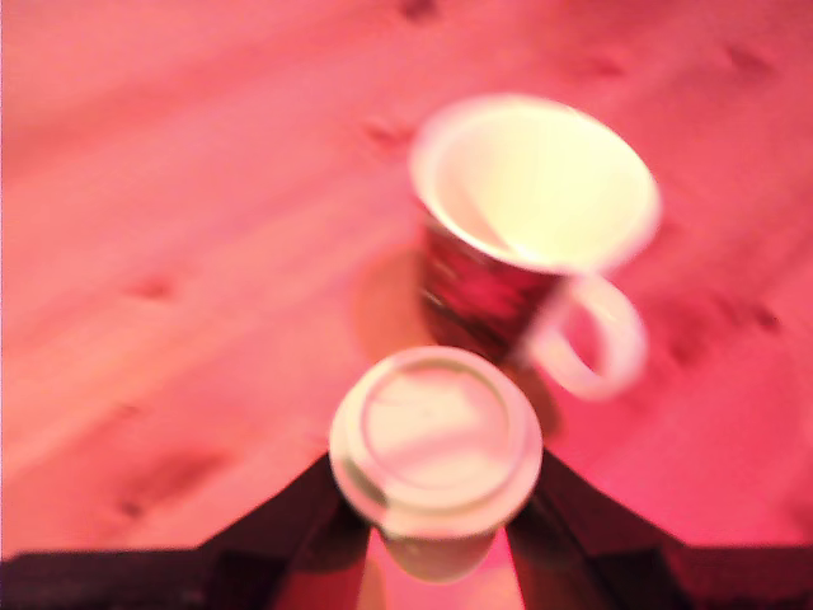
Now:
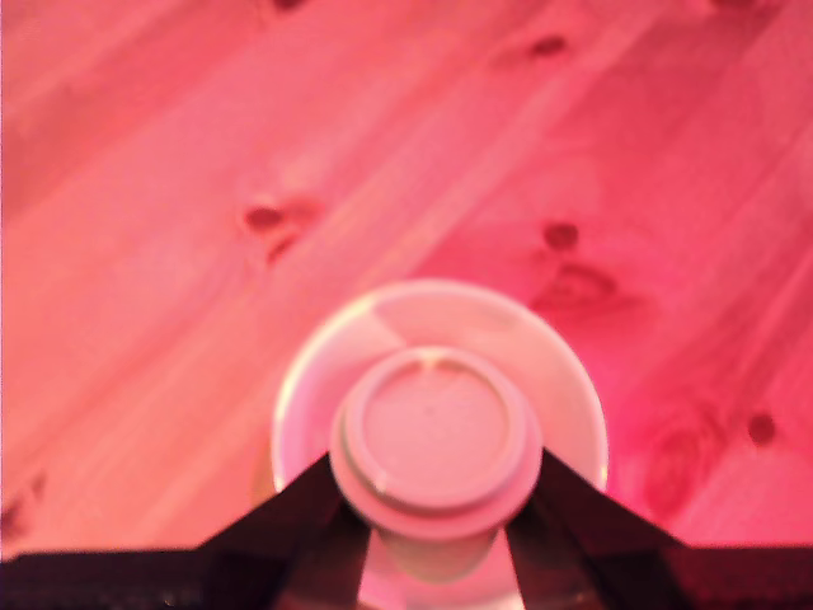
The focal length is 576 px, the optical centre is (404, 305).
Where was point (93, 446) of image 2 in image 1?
[228, 250]
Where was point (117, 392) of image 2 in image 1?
[251, 220]
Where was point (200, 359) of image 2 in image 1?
[317, 210]
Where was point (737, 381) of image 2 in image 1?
[747, 287]
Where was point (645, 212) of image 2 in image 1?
[674, 171]
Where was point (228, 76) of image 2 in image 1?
[358, 49]
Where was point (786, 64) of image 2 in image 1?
[786, 100]
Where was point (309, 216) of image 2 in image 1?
[410, 137]
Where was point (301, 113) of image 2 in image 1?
[411, 77]
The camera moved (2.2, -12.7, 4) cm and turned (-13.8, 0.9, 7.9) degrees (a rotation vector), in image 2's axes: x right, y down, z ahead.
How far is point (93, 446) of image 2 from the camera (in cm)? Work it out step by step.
In image 1: (228, 250)
Lens distortion: small
Without the rotation = (228, 250) rotated by (13.8, -0.9, -7.9) degrees = (193, 131)
Shift in y = 131 - 446 = -315 px
Pixels from centre = 131 - 305 = -174 px
Depth = (focal length * move down - pixels from centre * move ahead) / shift = (576 * (-12.7) - (-174) * 4) / (-315) = (-7315.2 - (-696)) / (-315) = -6619.2 / (-315) = 21.0 cm
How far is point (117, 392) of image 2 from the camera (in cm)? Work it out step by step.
In image 1: (251, 220)
Lens distortion: small
Without the rotation = (251, 220) rotated by (13.8, -0.9, -7.9) degrees = (210, 95)
Shift in y = 95 - 392 = -297 px
Pixels from centre = 95 - 305 = -210 px
Depth = (focal length * move down - pixels from centre * move ahead) / shift = (576 * (-12.7) - (-210) * 4) / (-297) = (-7315.2 - (-840)) / (-297) = -6475.2 / (-297) = 21.8 cm
